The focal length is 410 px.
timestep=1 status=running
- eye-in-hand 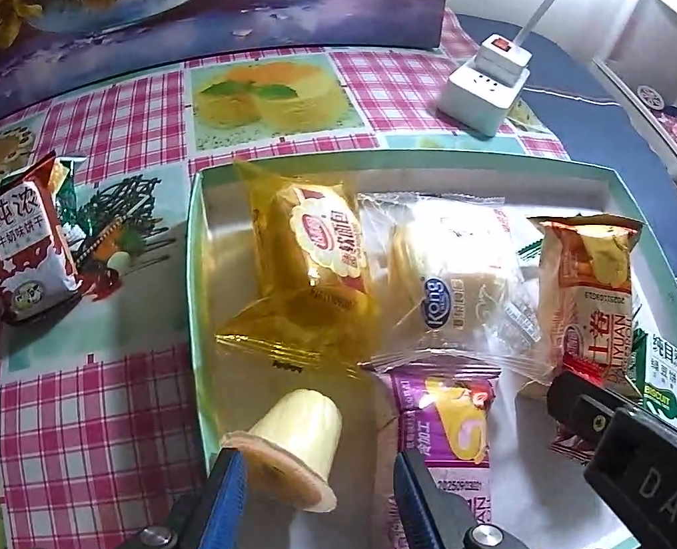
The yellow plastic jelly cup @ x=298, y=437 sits 12.9 centimetres from the camera.
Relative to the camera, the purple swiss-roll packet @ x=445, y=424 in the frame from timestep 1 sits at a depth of 13.5 centimetres.
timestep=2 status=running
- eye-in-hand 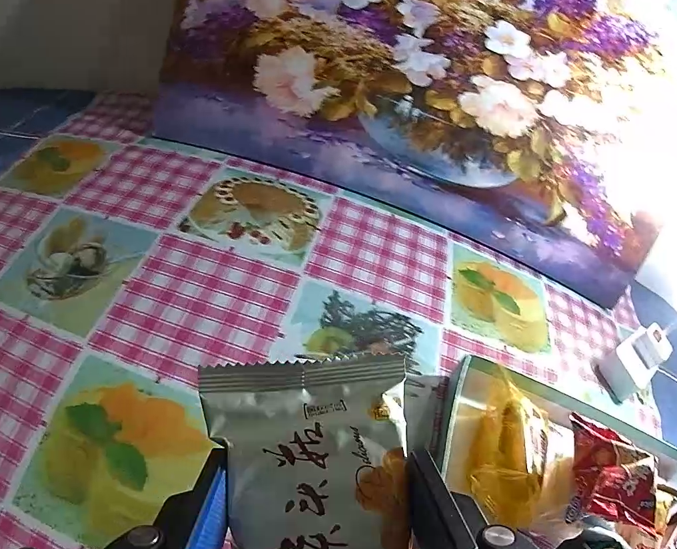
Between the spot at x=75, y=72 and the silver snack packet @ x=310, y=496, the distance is 69.1 centimetres.
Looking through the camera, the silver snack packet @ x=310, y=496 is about 9.1 centimetres away.
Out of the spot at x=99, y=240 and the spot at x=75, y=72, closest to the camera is the spot at x=99, y=240.
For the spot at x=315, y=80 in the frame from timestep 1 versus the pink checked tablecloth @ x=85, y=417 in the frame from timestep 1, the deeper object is the spot at x=315, y=80 in the frame from timestep 1.
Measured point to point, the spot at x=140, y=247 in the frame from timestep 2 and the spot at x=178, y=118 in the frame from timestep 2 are 19.0 centimetres apart.
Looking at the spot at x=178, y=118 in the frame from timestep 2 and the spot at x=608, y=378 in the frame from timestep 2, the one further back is the spot at x=178, y=118 in the frame from timestep 2.
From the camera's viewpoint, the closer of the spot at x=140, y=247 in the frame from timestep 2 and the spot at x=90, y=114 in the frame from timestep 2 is the spot at x=140, y=247 in the frame from timestep 2.
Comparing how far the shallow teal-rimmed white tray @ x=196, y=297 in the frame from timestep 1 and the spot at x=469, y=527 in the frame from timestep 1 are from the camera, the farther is the shallow teal-rimmed white tray @ x=196, y=297 in the frame from timestep 1.
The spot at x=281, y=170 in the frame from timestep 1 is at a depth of 20.9 centimetres.
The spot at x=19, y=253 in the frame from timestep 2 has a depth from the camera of 27.7 centimetres.
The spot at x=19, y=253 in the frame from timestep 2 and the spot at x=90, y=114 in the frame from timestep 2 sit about 27.7 centimetres from each other.
